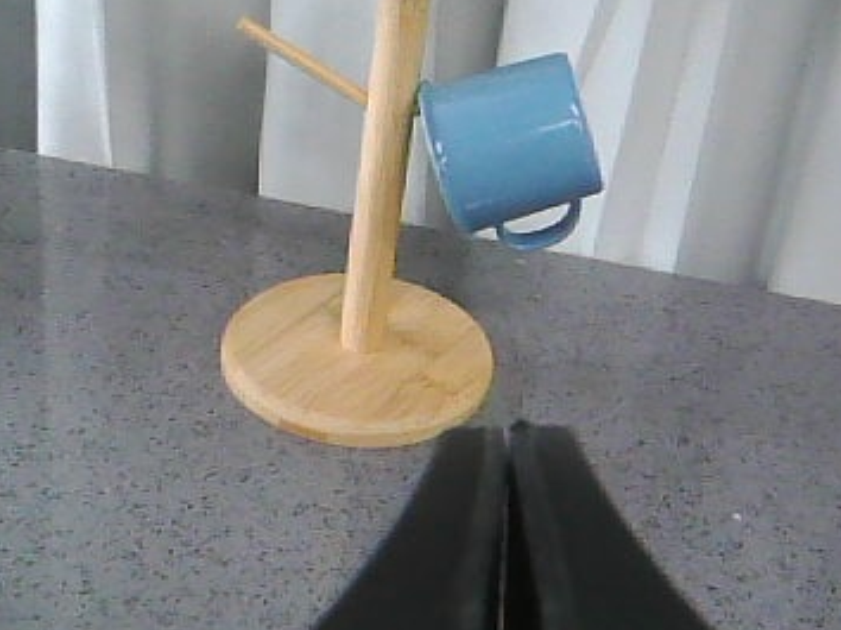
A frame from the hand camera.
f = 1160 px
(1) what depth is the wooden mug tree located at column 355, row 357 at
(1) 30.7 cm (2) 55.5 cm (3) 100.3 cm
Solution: (2) 55.5 cm
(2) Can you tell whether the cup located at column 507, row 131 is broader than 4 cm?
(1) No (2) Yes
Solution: (2) Yes
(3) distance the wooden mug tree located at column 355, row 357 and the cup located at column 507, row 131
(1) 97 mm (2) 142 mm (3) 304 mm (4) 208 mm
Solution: (2) 142 mm
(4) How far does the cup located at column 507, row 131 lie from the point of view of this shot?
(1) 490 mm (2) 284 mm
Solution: (1) 490 mm
